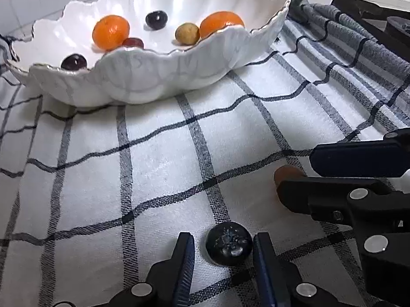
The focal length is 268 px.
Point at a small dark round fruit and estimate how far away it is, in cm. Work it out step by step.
Pixel: (229, 249)
Edge pixels: (226, 266), (230, 221)
Apparent span = √((230 − 226)² + (266 − 221)²) = 45 px
Actual span ≈ 2.1 cm
Depth = focal length × actual span ÷ apparent span = 268 × 2.1 ÷ 45 = 12.5 cm
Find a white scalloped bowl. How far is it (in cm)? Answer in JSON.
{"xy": [157, 81], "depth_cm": 16.1}
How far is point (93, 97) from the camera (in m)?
0.166
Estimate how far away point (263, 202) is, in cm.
14.7
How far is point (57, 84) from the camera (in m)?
0.145
